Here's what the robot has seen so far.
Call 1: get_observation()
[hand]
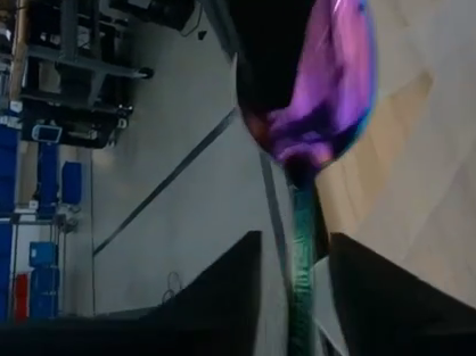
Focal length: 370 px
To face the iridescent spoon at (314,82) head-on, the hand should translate 0.3 cm right and 4.7 cm up.
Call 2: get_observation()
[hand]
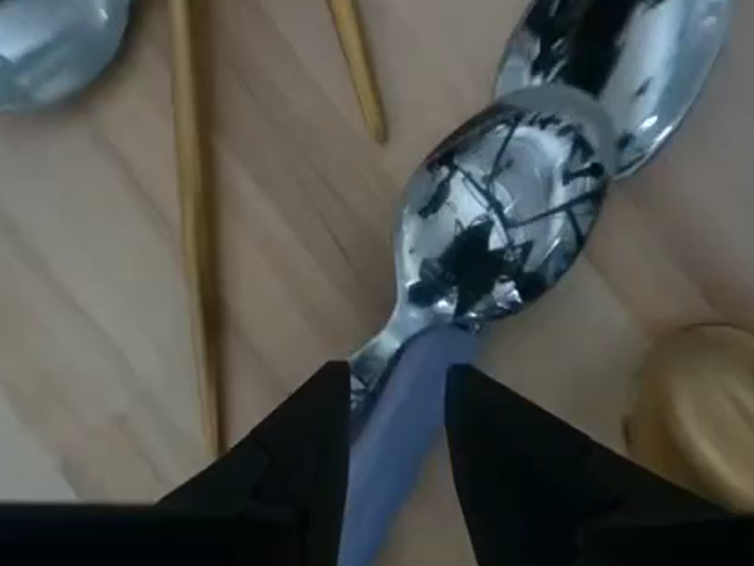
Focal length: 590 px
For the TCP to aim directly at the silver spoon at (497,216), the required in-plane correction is 1.5 cm right and 3.2 cm up.
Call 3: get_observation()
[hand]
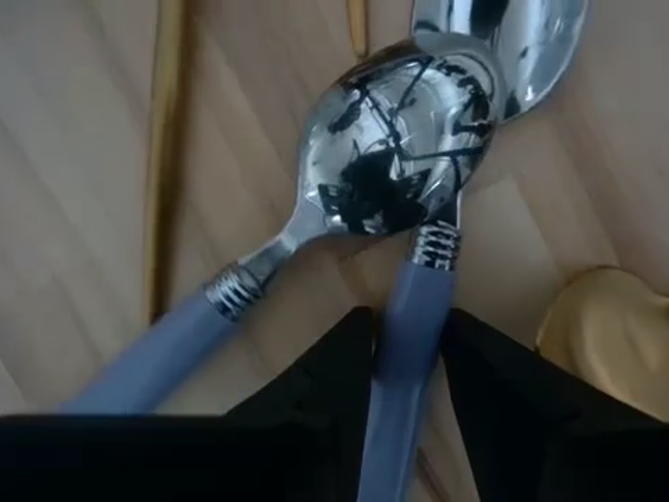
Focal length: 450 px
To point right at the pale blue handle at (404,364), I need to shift 0.4 cm left and 0.1 cm down.
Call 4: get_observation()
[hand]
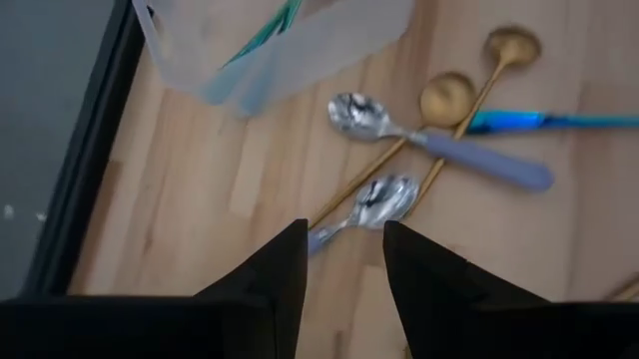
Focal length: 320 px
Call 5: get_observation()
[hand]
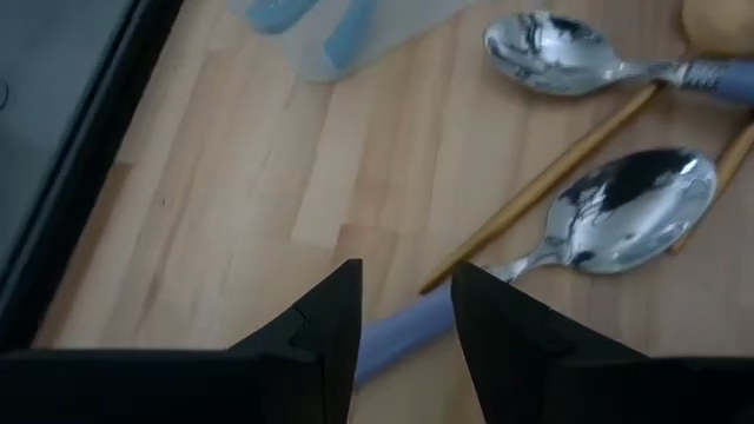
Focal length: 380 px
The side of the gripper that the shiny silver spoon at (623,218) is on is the right.
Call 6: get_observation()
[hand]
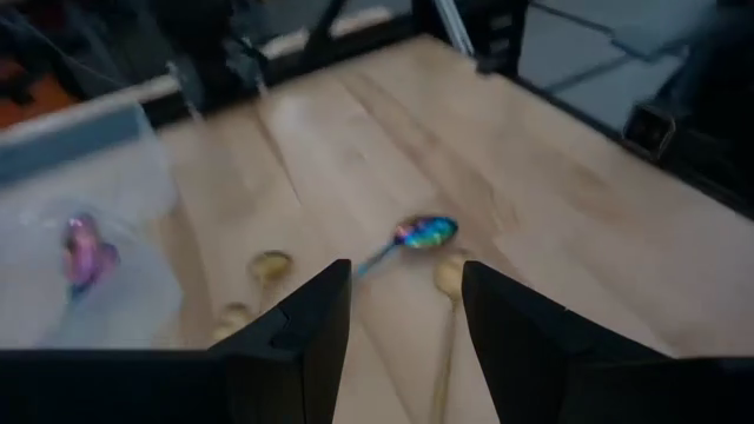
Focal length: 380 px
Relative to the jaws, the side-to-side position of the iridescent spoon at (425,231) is 3.1 cm right.
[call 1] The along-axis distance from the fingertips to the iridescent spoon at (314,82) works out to 1.7 cm.
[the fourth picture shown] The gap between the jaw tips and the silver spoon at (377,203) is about 13.5 cm.
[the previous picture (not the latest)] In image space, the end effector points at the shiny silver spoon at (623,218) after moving up.
